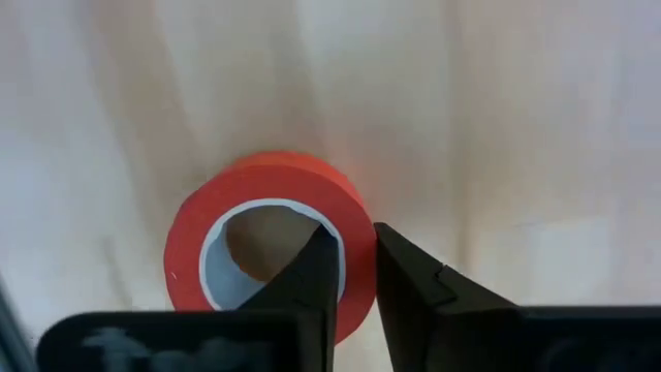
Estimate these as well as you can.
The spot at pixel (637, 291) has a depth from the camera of 11.4 cm.
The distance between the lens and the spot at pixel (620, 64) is 9.8 cm.
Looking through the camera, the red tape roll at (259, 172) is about 9.0 cm away.
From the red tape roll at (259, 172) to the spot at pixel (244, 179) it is 0.5 cm.
